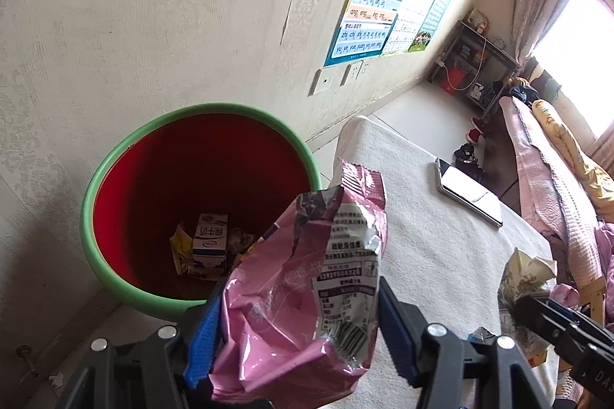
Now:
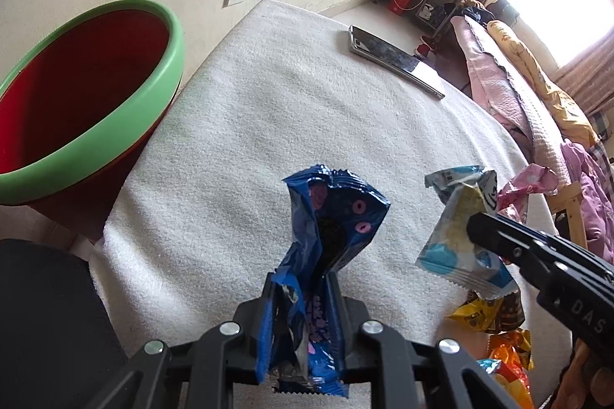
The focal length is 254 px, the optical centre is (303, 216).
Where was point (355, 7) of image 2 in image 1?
[413, 87]
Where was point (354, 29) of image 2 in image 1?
[440, 163]
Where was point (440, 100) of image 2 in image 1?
[498, 229]
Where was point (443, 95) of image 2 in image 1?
[501, 223]
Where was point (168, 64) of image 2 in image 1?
hidden
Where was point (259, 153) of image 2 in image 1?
hidden
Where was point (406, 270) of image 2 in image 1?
hidden
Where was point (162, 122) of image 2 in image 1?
hidden
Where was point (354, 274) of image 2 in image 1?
hidden
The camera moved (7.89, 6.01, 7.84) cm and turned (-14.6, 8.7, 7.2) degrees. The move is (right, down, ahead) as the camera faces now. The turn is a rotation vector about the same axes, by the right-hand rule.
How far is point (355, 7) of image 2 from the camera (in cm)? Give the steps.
Match in image 1: (413, 87)
Lens distortion: too large to triangulate
Depth by eye ≈ 138.3 cm
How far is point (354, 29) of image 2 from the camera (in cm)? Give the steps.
Match in image 1: (440, 163)
Lens distortion: too large to triangulate
Depth by eye ≈ 28.2 cm
